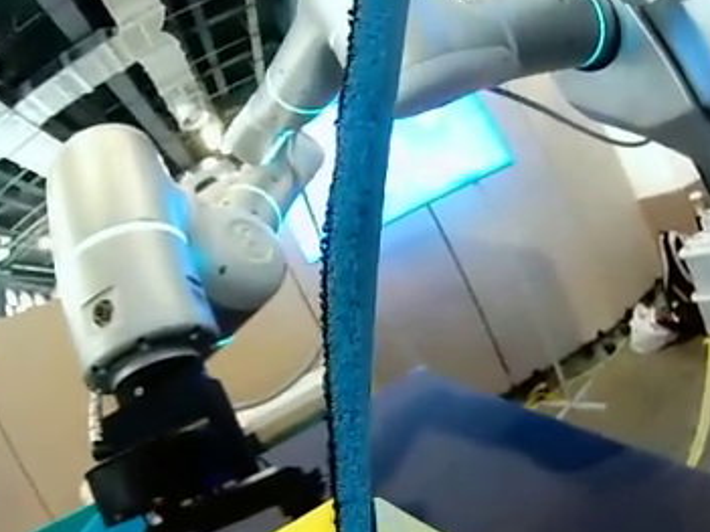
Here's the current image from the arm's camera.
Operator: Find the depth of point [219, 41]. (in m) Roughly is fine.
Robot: 4.89m
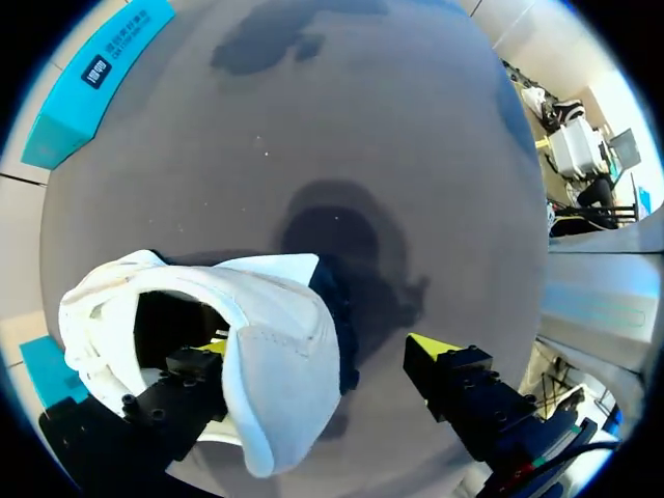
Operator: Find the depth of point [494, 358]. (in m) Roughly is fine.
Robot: 0.16m
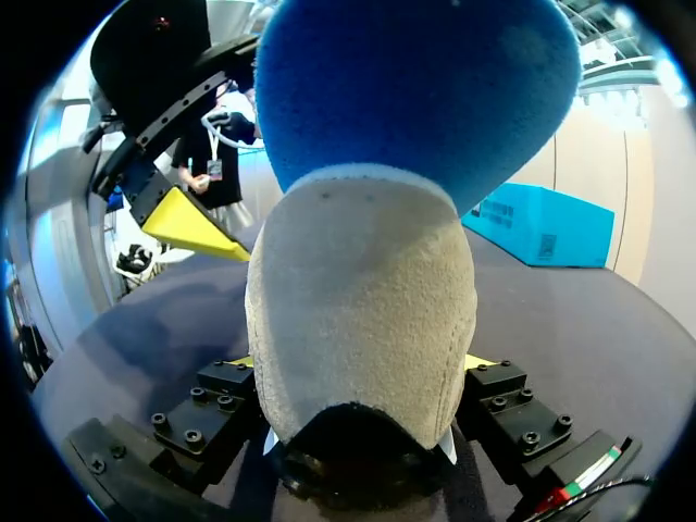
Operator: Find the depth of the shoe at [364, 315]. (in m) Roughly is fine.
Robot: 0.05m
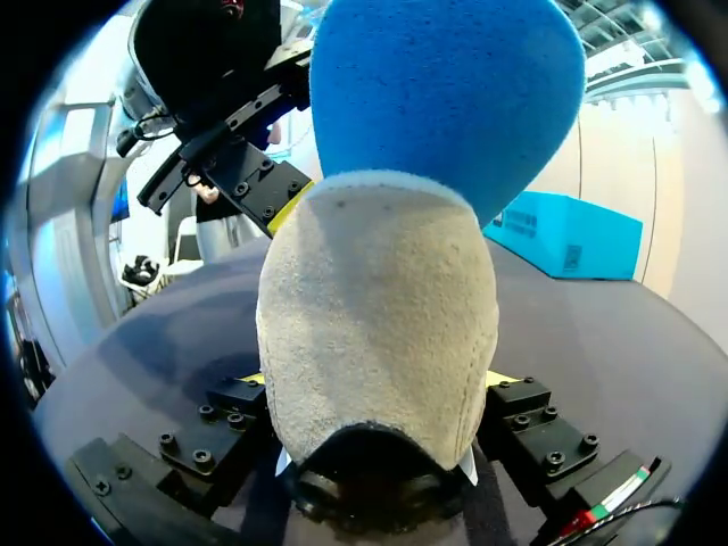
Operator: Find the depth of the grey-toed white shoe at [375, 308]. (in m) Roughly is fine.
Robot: 0.05m
